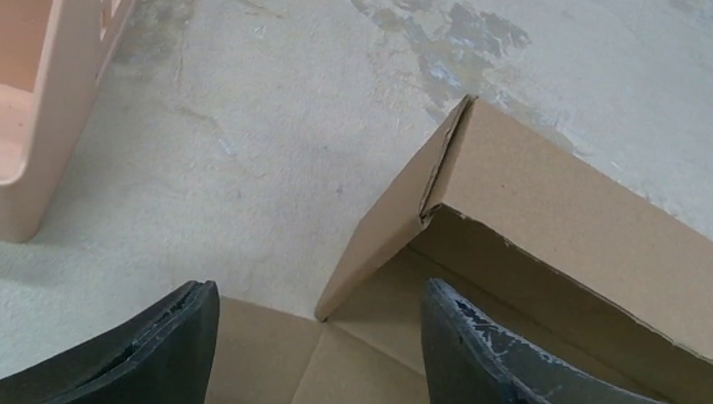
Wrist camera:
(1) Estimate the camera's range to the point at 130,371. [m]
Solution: 0.086 metres or so.
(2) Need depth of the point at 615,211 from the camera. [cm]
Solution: It's 16.8 centimetres away.
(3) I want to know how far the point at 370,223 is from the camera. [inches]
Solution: About 8.3 inches.
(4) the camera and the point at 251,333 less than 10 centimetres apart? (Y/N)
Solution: N
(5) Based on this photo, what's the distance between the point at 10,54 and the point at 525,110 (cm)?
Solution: The distance is about 26.0 centimetres.
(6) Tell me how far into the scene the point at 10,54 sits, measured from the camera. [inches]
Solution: Estimated at 7.7 inches.
